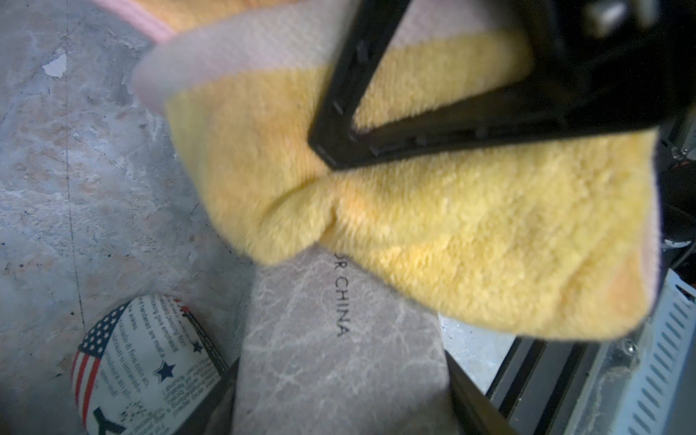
Operator: Give the 3D distance separating pixel (501, 242) and pixel (537, 226). (in centimeters)
Robot: 0.9cm
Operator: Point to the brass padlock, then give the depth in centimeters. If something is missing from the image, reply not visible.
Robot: not visible
Operator: Kindly provide the distance between pixel (392, 233) and the yellow cloth @ (471, 240). (in centimeters)
If something is missing from the image, reply not visible.
Robot: 2.2cm
Operator: Can you see the flag-and-newsprint case? Return a boolean.
Robot: true
Operator: How far from the camera would you say pixel (592, 291) is? (in centimeters)
Robot: 6.5cm
Operator: What is the direct line distance between the grey marbled eyeglass case @ (338, 338) and pixel (261, 25)? (in centimeters)
If something is missing from the image, reply not visible.
Robot: 8.7cm
